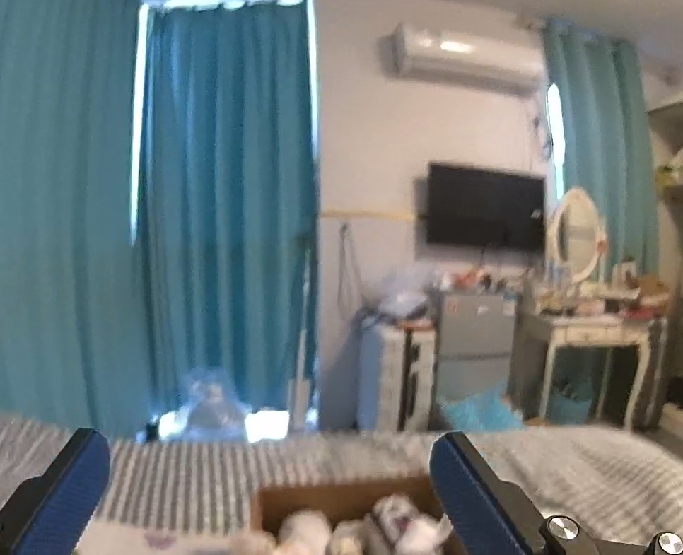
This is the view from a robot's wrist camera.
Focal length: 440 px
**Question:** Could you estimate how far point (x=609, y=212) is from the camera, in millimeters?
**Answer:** Roughly 2205 millimeters.

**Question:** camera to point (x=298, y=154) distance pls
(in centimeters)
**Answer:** It's 212.4 centimeters away.

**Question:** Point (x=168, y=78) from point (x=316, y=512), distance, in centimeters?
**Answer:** About 216.8 centimeters.

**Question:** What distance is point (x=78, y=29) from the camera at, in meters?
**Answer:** 1.171 meters or so.

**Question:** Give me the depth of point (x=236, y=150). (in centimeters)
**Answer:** Looks like 207.9 centimeters.

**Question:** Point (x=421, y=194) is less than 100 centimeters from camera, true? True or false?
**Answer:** false

